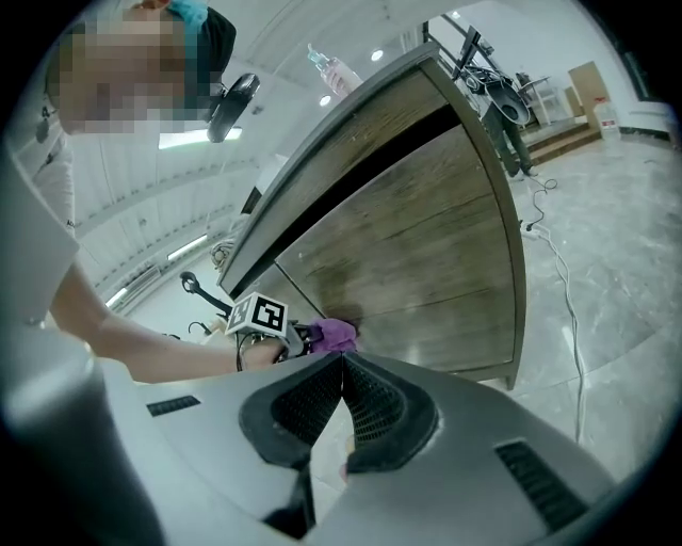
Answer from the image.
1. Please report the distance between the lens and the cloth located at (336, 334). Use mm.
335 millimetres
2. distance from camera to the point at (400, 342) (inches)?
12.6 inches
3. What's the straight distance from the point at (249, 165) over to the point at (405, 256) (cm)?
397.6 centimetres
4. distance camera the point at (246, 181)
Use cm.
330.4 centimetres
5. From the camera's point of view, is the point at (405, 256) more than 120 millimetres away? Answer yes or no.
Yes
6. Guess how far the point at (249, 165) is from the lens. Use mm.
2788 millimetres
